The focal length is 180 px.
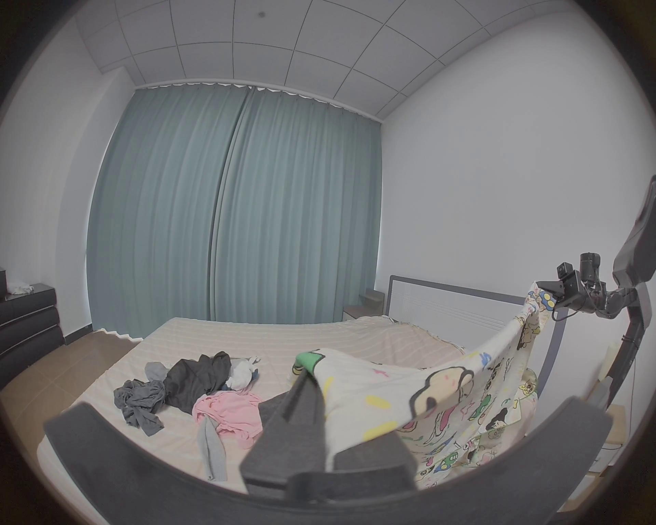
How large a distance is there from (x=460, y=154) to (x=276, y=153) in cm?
165.0

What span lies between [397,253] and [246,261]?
147.3cm

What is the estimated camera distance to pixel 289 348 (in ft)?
3.395

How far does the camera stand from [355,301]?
2.044 m

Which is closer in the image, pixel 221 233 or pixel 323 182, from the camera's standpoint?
pixel 221 233

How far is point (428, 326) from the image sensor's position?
48.46 inches

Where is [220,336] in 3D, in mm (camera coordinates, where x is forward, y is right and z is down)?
(1020, -711, 495)

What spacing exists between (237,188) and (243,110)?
926 millimetres

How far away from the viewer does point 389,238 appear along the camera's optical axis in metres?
1.865

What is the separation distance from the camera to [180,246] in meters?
1.314

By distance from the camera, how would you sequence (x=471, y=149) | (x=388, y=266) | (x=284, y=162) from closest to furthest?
(x=471, y=149)
(x=284, y=162)
(x=388, y=266)

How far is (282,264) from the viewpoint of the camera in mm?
1658

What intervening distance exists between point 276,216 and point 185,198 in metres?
0.900

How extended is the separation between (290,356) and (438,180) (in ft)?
5.572

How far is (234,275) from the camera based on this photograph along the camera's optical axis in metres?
1.505

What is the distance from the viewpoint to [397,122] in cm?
171.3

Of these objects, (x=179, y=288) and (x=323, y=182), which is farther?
(x=323, y=182)

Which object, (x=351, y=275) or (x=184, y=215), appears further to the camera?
(x=351, y=275)

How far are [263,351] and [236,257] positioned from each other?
92.1cm

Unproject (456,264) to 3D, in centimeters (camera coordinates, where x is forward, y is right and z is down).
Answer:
(108.5, 92.2, 1.1)

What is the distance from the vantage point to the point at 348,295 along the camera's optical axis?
1.998 m

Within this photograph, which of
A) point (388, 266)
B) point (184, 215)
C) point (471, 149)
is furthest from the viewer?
point (388, 266)

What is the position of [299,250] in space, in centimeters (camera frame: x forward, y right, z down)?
(170.5, -27.1, -11.8)
